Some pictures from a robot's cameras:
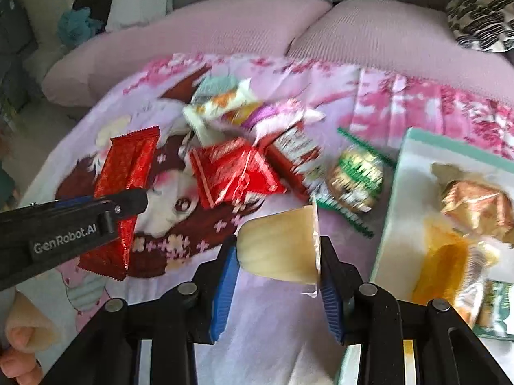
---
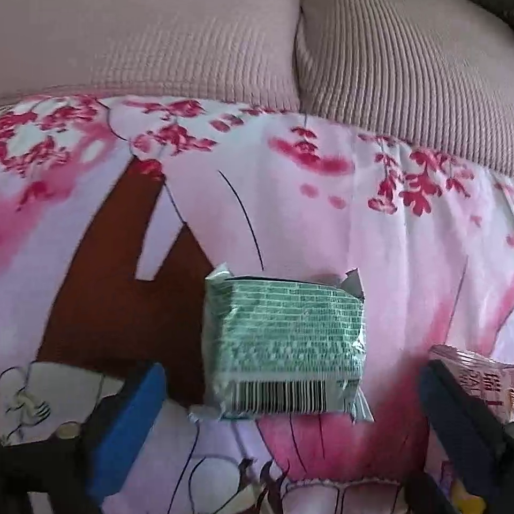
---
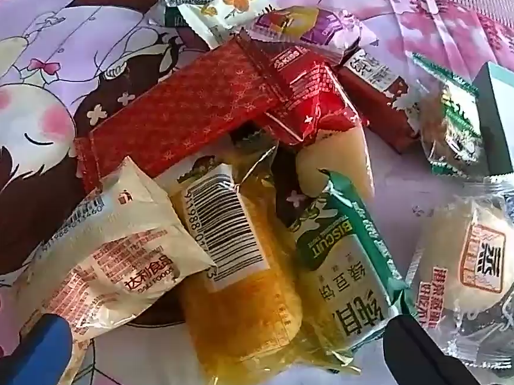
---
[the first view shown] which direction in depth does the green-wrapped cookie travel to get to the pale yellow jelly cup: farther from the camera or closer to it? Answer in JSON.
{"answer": "closer"}
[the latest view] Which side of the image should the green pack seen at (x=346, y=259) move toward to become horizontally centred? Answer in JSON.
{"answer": "left"}
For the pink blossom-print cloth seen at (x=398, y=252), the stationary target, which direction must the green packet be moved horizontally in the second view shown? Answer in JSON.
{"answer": "right"}
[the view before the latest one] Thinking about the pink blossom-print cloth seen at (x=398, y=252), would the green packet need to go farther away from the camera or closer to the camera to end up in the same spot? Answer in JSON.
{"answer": "farther"}
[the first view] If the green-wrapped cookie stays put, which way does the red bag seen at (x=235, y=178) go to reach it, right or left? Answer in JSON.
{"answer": "right"}
